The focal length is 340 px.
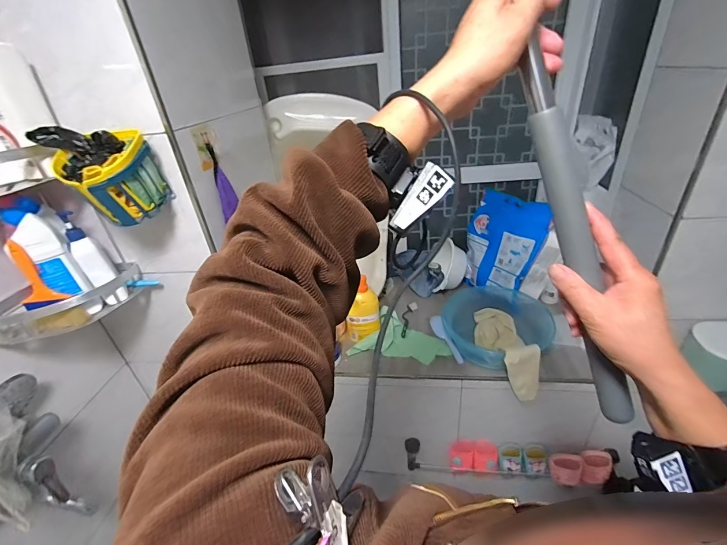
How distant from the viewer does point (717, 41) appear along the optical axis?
2.236ft

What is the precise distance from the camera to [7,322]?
688mm

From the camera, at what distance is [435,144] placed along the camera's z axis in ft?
4.881

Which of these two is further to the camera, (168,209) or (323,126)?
(323,126)

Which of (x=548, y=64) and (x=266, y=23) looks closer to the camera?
(x=548, y=64)

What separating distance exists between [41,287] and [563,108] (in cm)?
170.6

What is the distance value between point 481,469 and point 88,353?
135.6 centimetres

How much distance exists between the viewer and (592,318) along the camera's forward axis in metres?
0.311

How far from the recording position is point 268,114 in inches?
46.07

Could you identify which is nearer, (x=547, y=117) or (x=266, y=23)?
(x=547, y=117)

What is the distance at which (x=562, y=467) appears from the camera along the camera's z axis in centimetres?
124.8

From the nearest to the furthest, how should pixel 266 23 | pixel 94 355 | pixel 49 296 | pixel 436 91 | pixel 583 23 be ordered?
pixel 436 91, pixel 49 296, pixel 94 355, pixel 583 23, pixel 266 23

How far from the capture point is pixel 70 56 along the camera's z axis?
630 mm

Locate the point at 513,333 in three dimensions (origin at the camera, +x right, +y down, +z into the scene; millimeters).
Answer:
(533, 220, 1207)

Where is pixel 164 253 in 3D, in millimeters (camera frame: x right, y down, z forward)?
(-471, -45, 802)

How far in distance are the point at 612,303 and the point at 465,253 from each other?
1274mm

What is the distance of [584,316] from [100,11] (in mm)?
928

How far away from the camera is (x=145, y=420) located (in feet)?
0.644

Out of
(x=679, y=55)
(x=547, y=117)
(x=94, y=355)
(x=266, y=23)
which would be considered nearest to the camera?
(x=547, y=117)

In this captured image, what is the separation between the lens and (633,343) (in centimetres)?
29.4

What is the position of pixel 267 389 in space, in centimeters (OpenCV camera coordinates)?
(-5.6, 6.9, 19.9)

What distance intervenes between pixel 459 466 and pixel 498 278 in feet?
2.493

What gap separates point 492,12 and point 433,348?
3.897 ft
